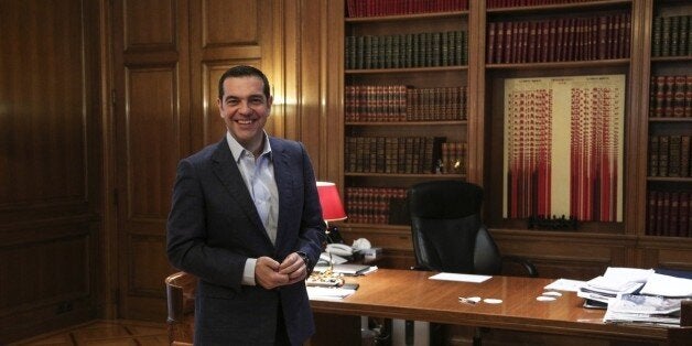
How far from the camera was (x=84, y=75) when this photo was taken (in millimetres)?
5535

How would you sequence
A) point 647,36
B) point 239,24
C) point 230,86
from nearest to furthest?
point 230,86
point 647,36
point 239,24

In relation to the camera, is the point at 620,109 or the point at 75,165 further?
the point at 75,165

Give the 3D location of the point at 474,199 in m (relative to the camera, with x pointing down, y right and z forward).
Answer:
(0.15, 0.74, 4.32)

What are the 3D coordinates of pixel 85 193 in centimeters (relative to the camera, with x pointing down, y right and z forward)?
(15, -193, 558)

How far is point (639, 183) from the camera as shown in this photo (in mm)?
4359

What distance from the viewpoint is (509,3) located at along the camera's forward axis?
4598mm

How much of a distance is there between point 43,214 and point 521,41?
340cm

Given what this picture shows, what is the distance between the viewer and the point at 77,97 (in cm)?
549

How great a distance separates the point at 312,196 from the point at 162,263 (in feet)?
12.1

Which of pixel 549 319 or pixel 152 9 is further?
pixel 152 9

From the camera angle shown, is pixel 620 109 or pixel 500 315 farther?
pixel 620 109

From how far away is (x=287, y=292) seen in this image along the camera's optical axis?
2027mm

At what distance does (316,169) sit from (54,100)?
1.92 meters

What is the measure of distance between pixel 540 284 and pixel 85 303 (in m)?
3.68

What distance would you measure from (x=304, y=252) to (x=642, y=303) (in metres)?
1.28

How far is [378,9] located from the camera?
16.1 ft

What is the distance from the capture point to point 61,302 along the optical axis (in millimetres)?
5375

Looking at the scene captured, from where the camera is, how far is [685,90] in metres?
4.29

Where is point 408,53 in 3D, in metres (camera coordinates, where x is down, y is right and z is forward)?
(-0.77, 0.40, 4.84)

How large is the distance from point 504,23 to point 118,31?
2.84m

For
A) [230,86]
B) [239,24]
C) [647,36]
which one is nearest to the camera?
[230,86]

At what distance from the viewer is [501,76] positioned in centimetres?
483
